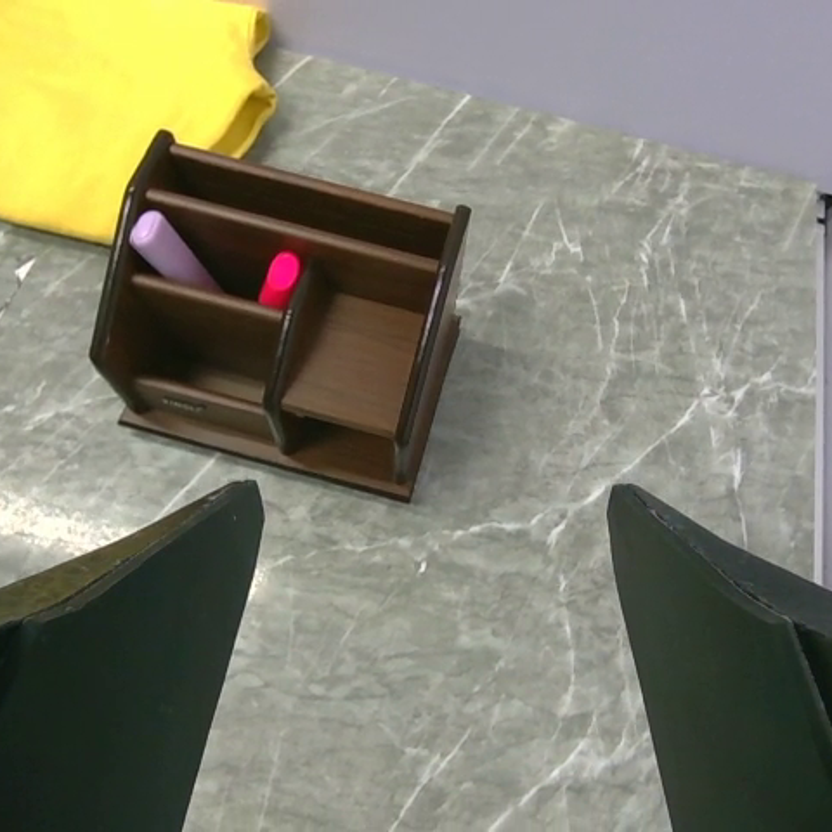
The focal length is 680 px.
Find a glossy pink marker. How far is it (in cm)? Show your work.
Position in the image: (281, 278)
Endpoints: (272, 305), (290, 253)
Apparent span = sqrt((290 - 272)^2 + (305 - 253)^2) = 55 px
Actual span: about 3.1 cm
Distance from the camera = focal length * actual span / apparent span = 680 * 3.1 / 55 = 38.3 cm
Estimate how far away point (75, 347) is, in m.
0.48
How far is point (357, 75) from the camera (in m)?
0.61
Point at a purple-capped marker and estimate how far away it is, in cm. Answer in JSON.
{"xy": [155, 238], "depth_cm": 36.9}
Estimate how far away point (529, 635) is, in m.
0.43
